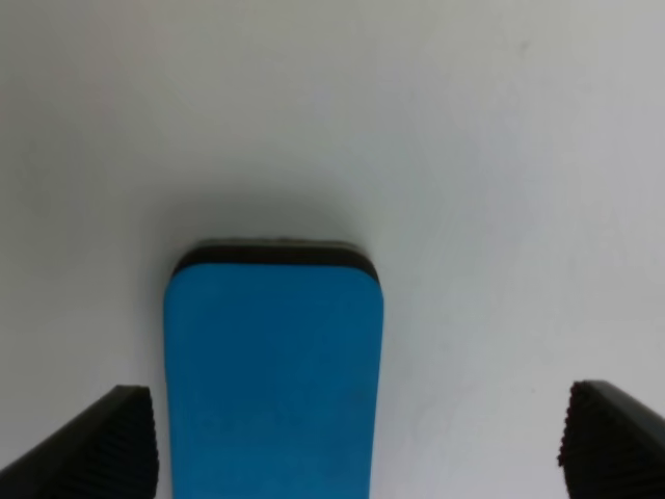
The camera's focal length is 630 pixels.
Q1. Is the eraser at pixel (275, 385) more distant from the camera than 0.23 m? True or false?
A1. False.

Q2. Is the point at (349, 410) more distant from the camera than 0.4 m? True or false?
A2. False.

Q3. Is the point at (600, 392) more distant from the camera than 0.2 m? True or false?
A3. False.

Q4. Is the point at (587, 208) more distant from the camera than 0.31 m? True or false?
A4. False.

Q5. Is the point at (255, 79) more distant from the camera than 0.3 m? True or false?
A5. False.

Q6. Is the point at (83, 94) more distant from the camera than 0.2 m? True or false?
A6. False.

